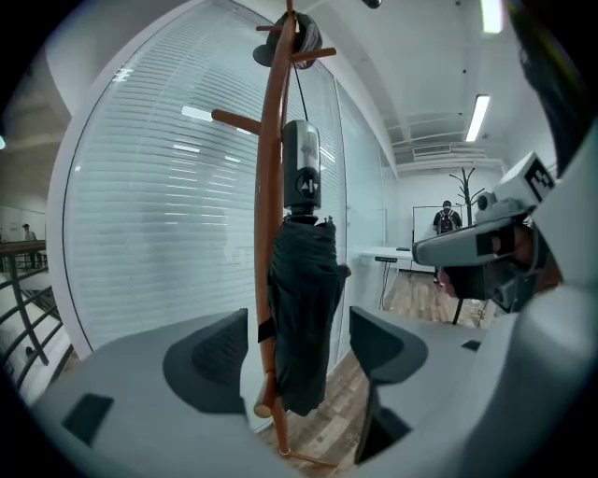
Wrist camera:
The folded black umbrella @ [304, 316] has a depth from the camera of 9.5 cm.
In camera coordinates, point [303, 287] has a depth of 9.4 cm.
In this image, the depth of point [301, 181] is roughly 10.3 cm.
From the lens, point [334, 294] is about 9.9 cm away.
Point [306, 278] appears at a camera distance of 9.5 cm.
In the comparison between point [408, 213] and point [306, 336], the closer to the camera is point [306, 336].
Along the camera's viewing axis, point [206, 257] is 32.5 cm out.
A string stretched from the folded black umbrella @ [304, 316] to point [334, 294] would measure 2.8 cm.
